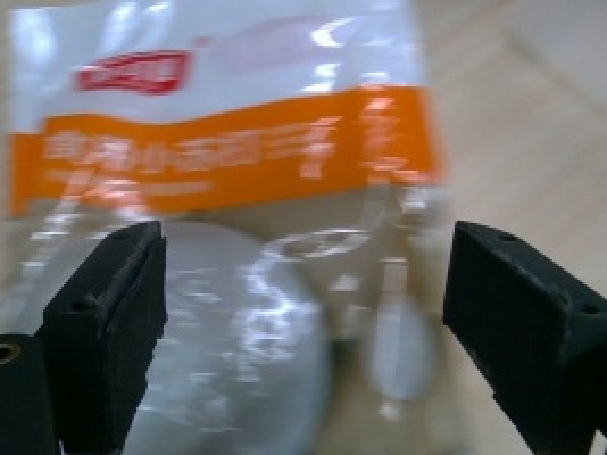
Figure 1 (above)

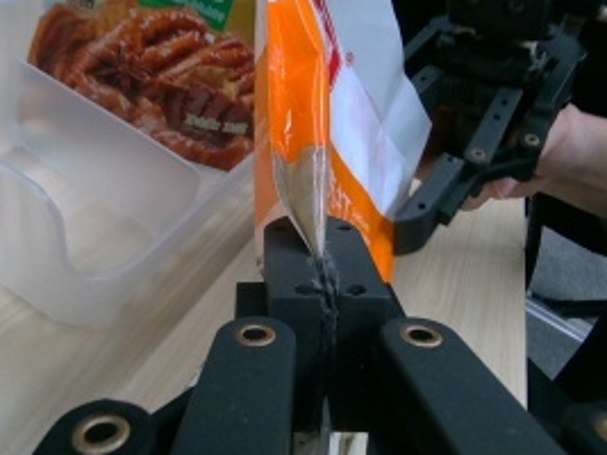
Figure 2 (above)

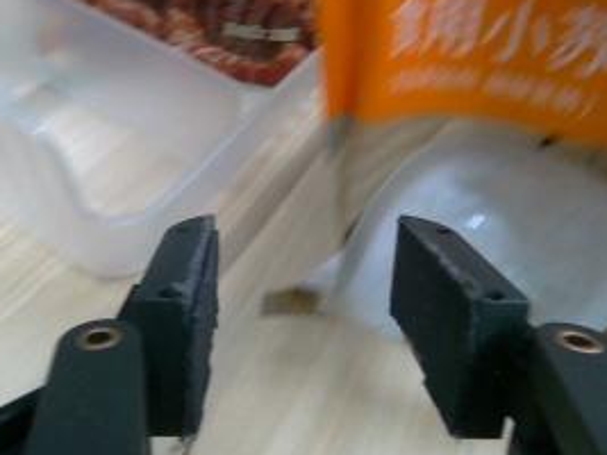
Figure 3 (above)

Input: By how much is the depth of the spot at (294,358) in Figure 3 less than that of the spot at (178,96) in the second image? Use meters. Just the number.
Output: 0.090
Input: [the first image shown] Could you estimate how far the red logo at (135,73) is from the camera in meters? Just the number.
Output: 0.186
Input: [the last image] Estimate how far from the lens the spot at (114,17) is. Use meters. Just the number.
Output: 0.244
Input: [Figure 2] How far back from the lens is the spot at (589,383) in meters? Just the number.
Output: 0.541
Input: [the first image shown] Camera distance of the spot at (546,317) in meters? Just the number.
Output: 0.076
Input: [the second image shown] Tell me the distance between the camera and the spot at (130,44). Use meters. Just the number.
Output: 0.269
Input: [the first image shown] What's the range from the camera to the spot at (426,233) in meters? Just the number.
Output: 0.155
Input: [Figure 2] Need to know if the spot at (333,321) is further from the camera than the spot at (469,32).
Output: no
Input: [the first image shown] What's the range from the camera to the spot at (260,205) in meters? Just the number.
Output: 0.158
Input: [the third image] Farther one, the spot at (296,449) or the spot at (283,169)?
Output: spot at (283,169)
